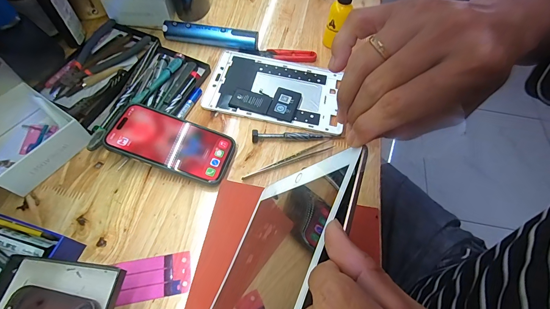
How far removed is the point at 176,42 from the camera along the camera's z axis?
0.468 m

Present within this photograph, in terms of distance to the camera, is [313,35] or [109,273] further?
[313,35]

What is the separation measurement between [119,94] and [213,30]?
173 mm

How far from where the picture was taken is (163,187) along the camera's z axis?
34.8 cm

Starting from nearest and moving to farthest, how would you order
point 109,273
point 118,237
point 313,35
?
point 109,273 → point 118,237 → point 313,35

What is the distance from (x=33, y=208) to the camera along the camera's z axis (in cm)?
32.5

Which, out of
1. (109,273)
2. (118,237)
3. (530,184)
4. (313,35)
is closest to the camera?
(109,273)

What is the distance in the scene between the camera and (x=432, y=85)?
0.155 meters

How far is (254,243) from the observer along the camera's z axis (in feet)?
0.889

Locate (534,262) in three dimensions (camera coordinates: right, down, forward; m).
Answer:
(0.212, 0.088, 0.229)

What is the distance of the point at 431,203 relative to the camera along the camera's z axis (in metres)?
0.551

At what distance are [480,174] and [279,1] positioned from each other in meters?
1.124

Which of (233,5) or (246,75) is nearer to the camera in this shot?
(246,75)

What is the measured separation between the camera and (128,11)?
0.458 meters

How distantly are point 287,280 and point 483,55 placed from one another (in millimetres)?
307

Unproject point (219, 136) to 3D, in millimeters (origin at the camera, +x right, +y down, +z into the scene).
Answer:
(-74, -24, 373)

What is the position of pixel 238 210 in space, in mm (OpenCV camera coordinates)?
(-43, 67, 332)

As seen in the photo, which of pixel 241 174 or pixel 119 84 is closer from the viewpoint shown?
pixel 241 174

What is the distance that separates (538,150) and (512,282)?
3.817 feet

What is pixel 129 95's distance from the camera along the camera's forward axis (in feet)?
1.296

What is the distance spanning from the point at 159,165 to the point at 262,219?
5.66 inches

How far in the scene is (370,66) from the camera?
0.593ft

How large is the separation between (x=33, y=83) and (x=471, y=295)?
60.4cm
